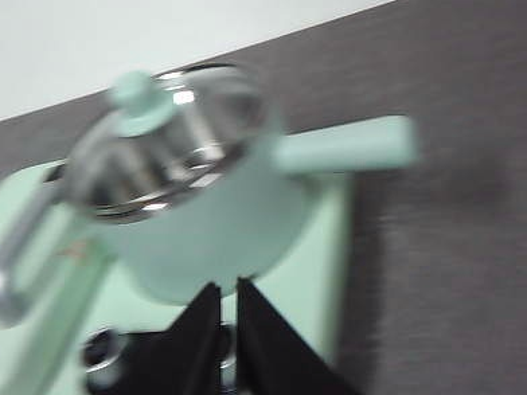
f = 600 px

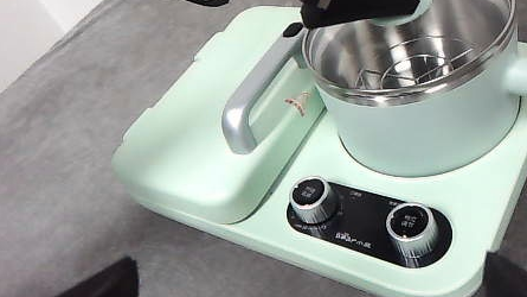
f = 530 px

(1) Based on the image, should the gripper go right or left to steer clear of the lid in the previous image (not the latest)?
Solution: right
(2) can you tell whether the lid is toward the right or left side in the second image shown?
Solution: right
